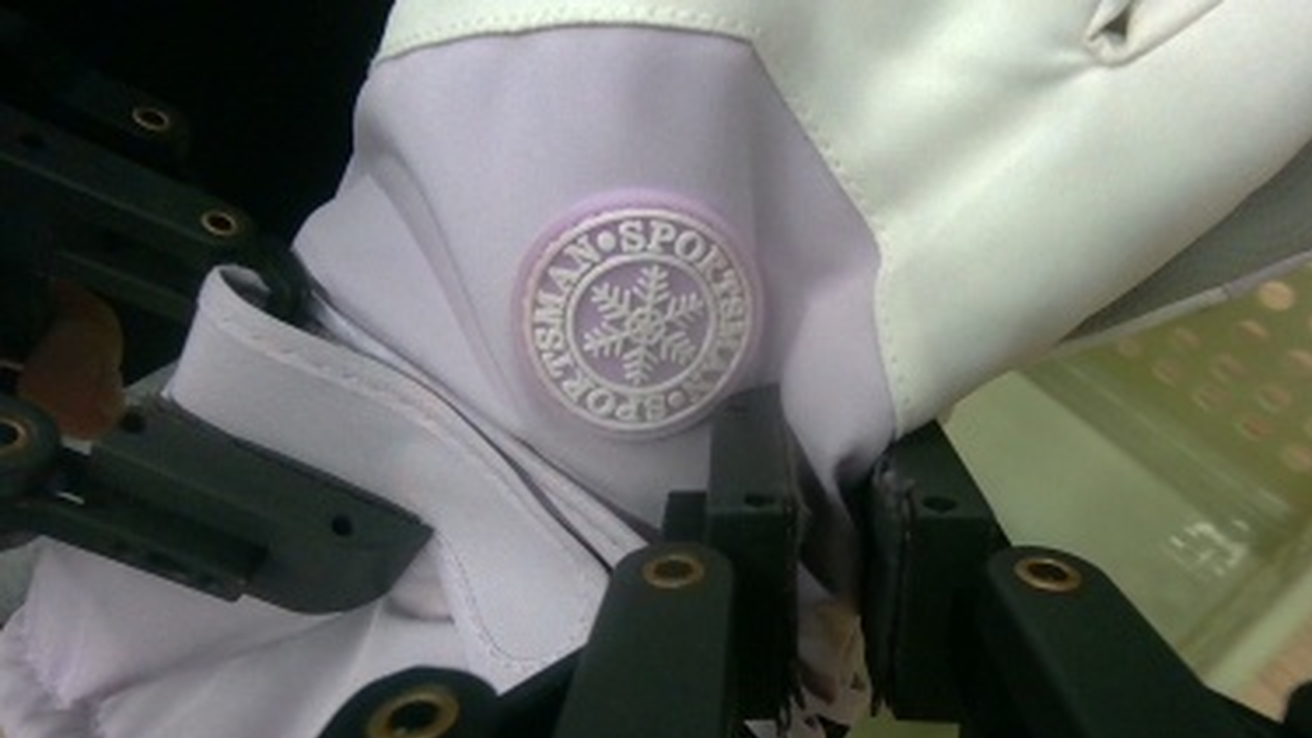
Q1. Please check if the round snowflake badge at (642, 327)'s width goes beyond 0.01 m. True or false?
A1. true

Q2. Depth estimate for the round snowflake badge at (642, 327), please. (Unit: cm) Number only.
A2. 8.7

